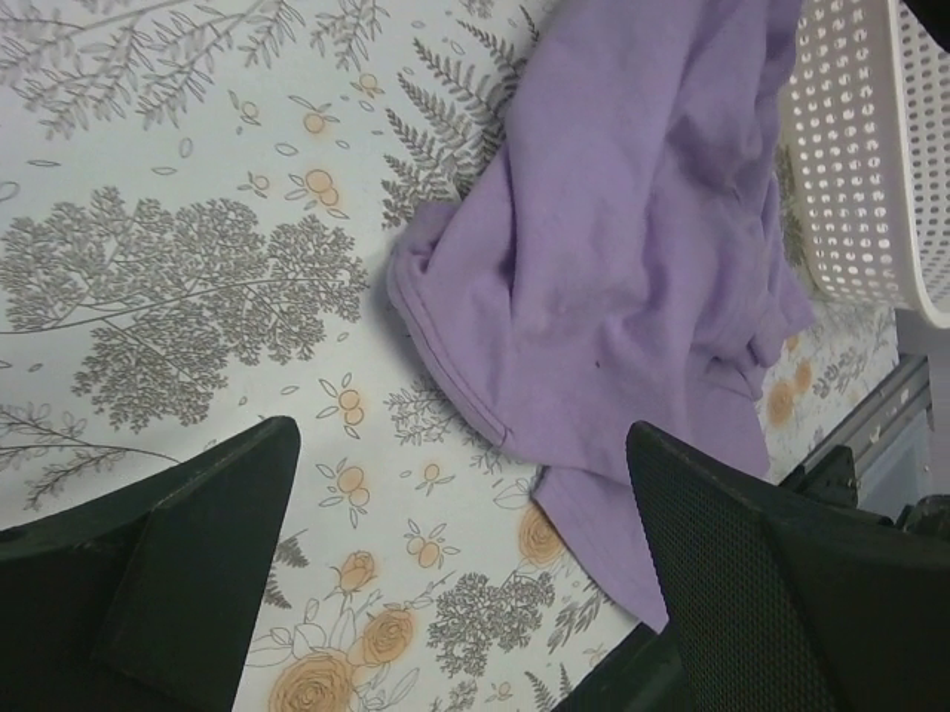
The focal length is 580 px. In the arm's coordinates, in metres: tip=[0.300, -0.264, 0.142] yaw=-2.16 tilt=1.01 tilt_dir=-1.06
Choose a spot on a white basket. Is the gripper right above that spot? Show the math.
White basket: pixel (866, 100)
Spot straight below the gripper: (295, 398)
Gap right in the picture ≈ 0.349 m
Gap up in the picture ≈ 0.184 m
Picture right, in the arm's axes = (cos(yaw), sin(yaw)) = (cos(-2.16), sin(-2.16)) = (-0.556, -0.831)
Picture up, in the arm's axes = (-sin(yaw), cos(yaw)) = (0.831, -0.556)
Move = gap right · picture right + gap up · picture up = 0.349 · (-0.556, -0.831) + 0.184 · (0.831, -0.556) = (-0.041, -0.392) m
Goal = tip + move = (0.300, -0.264) + (-0.041, -0.392) = (0.259, -0.656) m
Distance to move = √((-0.041)² + (-0.392)²) = 0.394 m
Lined up (within 0.02 m)? 0.394 ≥ 0.02, so no
